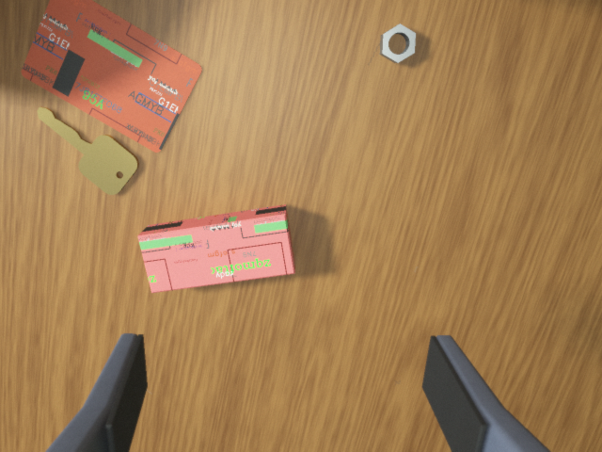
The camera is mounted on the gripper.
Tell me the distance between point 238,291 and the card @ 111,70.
144 mm
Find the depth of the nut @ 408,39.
258 mm
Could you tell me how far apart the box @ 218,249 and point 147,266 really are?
42 mm
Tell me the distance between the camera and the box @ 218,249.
271 mm
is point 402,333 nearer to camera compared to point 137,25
nope
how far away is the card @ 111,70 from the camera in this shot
265 mm
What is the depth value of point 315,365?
318 mm
